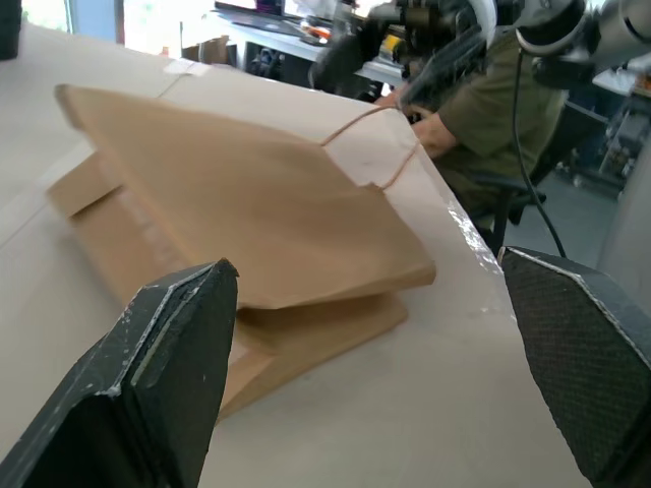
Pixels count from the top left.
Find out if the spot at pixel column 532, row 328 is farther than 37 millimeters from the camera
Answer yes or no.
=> Yes
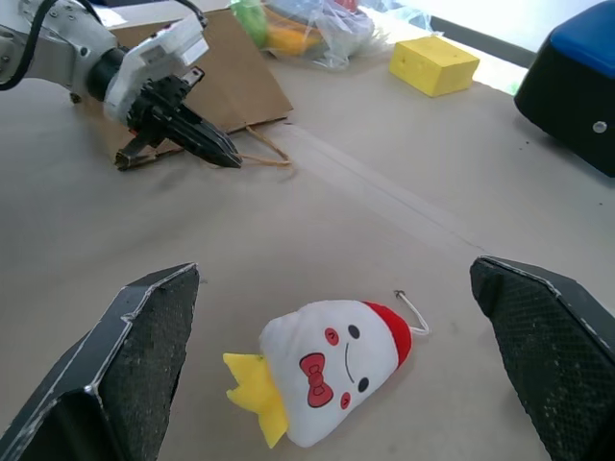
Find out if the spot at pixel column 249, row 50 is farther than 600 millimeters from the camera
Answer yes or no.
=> No
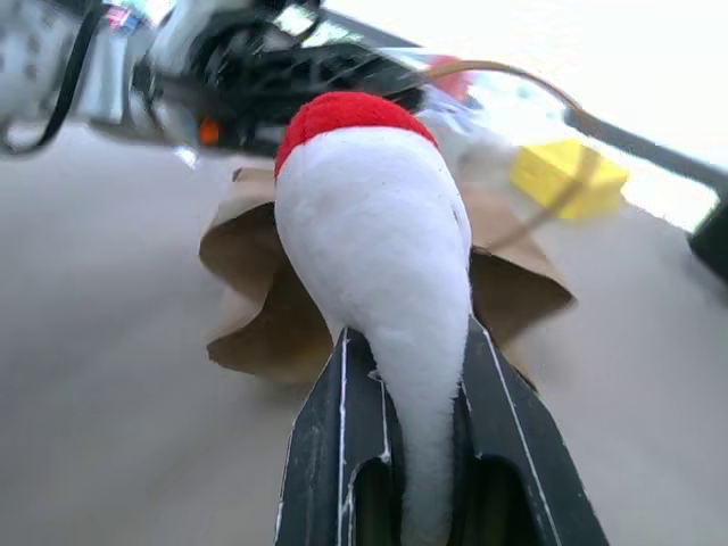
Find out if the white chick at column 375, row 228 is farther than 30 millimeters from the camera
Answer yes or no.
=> Yes
